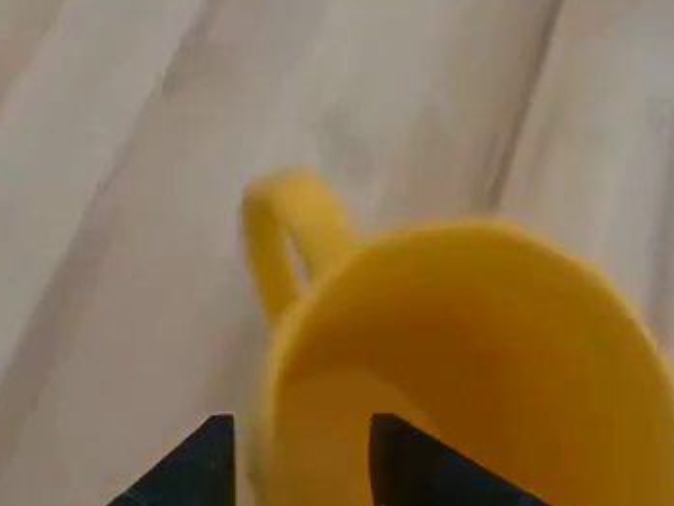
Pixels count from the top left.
Input: Cropping slivers off the image's upper edge, which object is lost sooner, the yellow-orange ceramic mug at 458,329 or the handle at 290,207?
Output: The handle
Input: If you stood in front of the camera looking at it, would the yellow-orange ceramic mug at 458,329 be on your left?
Output: Yes
Input: In image pixel coordinates, with x growing rightward, does the handle at 290,207 have a larger x value than the yellow-orange ceramic mug at 458,329?
Output: No
